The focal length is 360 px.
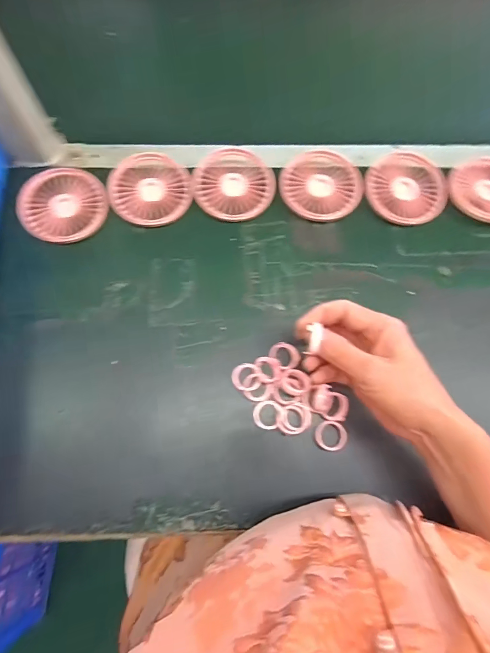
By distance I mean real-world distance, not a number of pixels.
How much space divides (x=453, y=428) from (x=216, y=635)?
0.20m

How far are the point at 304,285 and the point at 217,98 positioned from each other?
714 mm

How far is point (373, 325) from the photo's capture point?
29.7 centimetres

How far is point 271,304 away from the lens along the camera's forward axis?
39.2cm

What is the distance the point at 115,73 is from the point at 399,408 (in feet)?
2.93

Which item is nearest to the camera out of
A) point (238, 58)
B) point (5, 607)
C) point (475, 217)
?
point (475, 217)

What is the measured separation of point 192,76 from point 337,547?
3.168 ft

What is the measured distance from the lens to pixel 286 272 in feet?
1.32

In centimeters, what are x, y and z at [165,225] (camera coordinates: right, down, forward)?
(-9.1, -11.5, 41.1)

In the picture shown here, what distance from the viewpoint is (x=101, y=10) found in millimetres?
724

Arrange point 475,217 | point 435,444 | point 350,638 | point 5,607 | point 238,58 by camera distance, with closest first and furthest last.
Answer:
point 350,638 < point 435,444 < point 475,217 < point 5,607 < point 238,58

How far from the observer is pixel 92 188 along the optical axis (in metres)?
0.41

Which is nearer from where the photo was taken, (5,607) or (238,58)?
(5,607)

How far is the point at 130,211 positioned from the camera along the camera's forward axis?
0.41 m

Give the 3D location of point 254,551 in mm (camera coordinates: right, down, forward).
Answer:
(7, 152, 244)

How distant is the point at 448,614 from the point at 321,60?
1015 millimetres

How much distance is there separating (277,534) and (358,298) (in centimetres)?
24.9

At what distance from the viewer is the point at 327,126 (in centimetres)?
94.0

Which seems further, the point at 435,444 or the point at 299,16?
the point at 299,16

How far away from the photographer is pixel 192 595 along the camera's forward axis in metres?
0.23

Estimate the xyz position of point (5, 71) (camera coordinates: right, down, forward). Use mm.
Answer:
(-228, -243, 344)

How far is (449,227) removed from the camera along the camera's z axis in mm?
424
